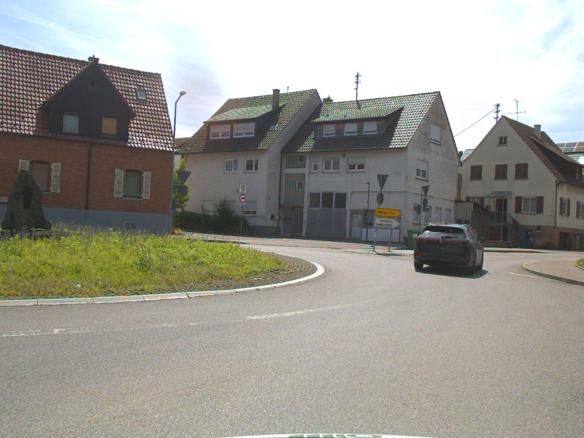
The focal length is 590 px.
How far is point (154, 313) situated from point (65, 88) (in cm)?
2631

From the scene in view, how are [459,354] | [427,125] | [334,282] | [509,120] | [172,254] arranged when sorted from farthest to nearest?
[509,120], [427,125], [172,254], [334,282], [459,354]

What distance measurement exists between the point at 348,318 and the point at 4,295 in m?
5.20

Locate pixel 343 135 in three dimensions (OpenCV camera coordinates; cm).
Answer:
(384, -594, 4401)

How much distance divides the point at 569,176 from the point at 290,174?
2352 cm

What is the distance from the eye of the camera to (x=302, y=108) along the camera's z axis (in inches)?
1881

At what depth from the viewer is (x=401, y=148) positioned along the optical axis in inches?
1576

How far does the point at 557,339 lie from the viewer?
307 inches

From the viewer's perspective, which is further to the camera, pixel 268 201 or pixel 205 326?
pixel 268 201

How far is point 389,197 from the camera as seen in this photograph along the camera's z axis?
40.6m

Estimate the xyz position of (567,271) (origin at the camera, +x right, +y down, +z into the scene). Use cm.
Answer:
(929, 168, 1972)

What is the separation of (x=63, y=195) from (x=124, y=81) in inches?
339

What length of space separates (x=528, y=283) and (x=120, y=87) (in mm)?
27857

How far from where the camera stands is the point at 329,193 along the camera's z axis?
47.0 metres

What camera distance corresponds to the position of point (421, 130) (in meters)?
41.6

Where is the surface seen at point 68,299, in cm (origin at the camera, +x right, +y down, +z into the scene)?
(-337, 115, 898)

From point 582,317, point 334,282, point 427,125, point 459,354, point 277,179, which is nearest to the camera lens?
point 459,354

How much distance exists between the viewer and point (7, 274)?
10384 mm

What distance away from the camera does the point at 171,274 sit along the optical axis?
36.1 feet

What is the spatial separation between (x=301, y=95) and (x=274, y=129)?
4.96 metres

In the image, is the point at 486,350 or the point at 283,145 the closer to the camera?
the point at 486,350

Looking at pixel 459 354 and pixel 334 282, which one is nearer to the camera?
pixel 459 354

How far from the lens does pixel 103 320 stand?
7760mm
